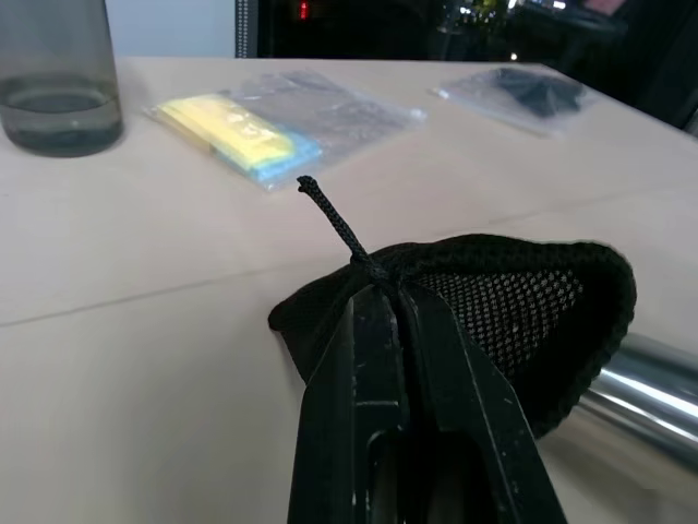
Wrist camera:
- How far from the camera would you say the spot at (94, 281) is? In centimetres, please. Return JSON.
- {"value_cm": 24.5}
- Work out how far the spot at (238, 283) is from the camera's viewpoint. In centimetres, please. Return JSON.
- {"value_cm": 25.7}
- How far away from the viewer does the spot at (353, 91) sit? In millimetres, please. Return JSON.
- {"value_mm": 500}
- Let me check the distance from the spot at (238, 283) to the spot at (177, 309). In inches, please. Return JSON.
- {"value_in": 1.5}
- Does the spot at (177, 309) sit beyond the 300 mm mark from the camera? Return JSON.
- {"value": false}
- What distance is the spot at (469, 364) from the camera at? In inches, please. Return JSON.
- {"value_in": 2.6}
